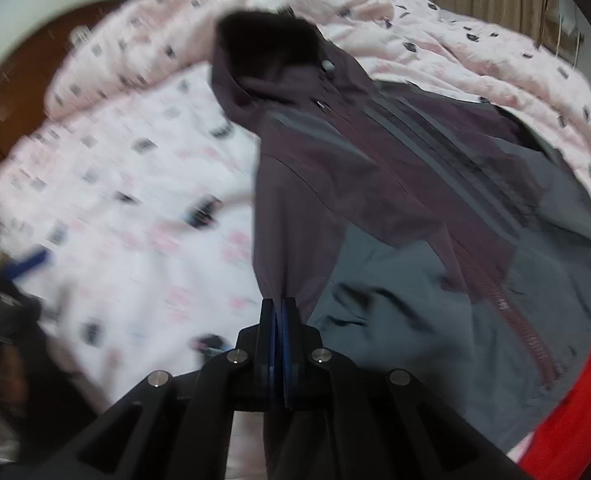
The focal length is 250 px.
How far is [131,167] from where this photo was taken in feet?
0.921

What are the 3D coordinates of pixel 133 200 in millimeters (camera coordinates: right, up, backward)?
(-178, 44, -236)

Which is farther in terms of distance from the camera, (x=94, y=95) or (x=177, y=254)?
(x=94, y=95)

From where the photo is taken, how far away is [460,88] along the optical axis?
0.938 feet

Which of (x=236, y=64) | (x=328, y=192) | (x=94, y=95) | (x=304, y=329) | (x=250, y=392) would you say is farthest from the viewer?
(x=94, y=95)

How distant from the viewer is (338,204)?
0.563 feet

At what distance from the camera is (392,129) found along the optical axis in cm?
23.1

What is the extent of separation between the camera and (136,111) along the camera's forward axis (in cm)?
41.7

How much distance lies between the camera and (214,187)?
0.236m

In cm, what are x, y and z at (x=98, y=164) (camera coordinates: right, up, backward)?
(-32.3, 12.6, -31.0)

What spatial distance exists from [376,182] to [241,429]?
19.1 cm

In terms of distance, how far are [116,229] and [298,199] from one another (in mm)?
193

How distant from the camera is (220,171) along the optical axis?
0.253 metres

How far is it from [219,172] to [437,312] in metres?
0.235

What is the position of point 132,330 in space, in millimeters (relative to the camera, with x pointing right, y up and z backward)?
(-125, -71, -158)

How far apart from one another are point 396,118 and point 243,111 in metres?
0.186

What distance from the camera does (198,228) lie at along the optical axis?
0.667ft

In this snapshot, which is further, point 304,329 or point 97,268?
point 97,268

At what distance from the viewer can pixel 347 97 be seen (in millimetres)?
267

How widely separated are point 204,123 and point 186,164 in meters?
0.091

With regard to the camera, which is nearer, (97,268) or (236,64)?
(97,268)

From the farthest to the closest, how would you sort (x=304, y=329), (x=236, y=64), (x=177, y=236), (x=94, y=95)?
(x=94, y=95), (x=236, y=64), (x=177, y=236), (x=304, y=329)

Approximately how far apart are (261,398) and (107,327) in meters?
0.182
